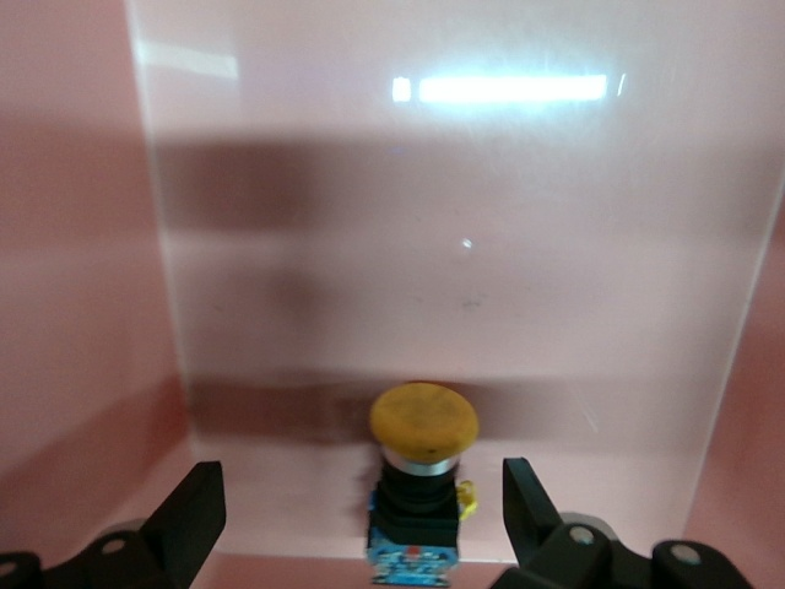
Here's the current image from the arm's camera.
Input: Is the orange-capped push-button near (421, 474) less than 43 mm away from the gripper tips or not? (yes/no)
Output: Yes
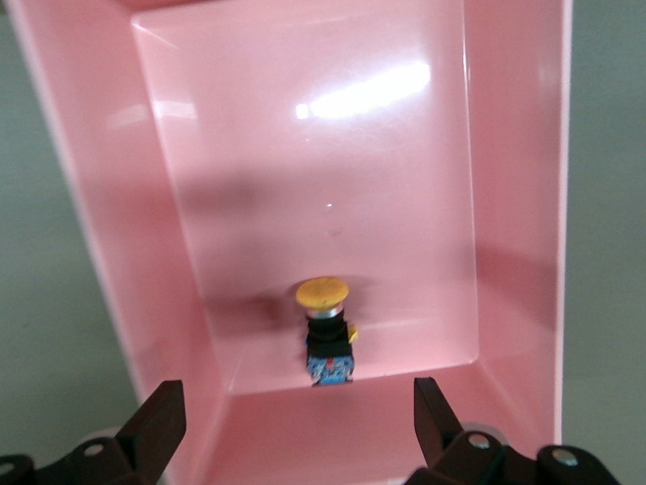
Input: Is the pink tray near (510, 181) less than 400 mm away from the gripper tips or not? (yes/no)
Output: Yes
